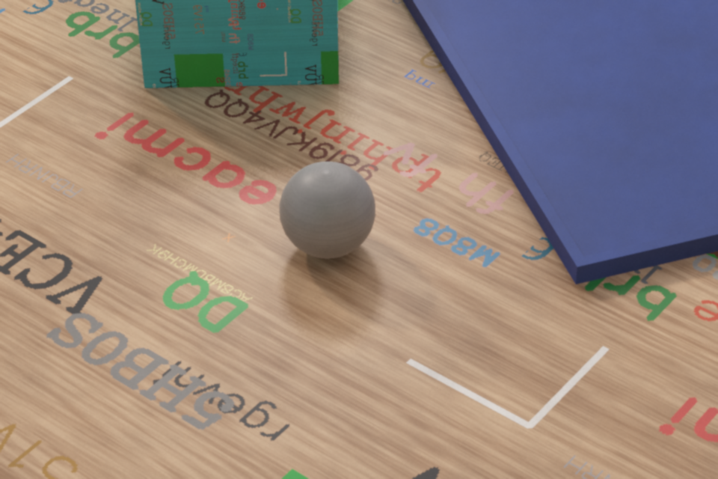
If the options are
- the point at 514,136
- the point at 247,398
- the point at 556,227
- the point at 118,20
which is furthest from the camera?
the point at 118,20

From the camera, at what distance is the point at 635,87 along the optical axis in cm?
94.3

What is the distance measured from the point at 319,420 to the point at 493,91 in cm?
23.3

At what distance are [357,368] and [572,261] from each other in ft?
0.361

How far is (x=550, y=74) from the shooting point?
3.124 ft

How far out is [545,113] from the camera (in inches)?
36.55

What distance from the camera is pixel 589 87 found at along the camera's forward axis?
94.3 centimetres

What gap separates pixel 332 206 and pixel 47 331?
134 millimetres

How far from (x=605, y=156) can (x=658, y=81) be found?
6.7 cm

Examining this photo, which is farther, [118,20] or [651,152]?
[118,20]

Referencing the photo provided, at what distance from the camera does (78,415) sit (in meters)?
0.784

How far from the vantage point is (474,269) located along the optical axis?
33.40 inches

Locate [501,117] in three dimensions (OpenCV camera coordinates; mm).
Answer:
(69, -59, 926)

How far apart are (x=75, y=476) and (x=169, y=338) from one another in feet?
0.275

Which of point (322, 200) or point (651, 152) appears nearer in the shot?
point (322, 200)

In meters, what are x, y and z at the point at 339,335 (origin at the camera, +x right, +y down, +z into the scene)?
(-0.008, 0.041, 0.818)

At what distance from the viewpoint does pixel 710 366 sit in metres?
0.801

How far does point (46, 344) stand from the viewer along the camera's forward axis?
32.12 inches

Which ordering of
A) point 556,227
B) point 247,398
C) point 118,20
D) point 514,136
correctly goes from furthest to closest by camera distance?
point 118,20 → point 514,136 → point 556,227 → point 247,398

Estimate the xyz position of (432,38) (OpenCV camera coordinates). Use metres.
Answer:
(0.037, -0.102, 0.970)

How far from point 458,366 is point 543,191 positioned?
11.0 cm

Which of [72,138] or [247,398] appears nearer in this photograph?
[247,398]

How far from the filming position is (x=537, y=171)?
89.5 cm
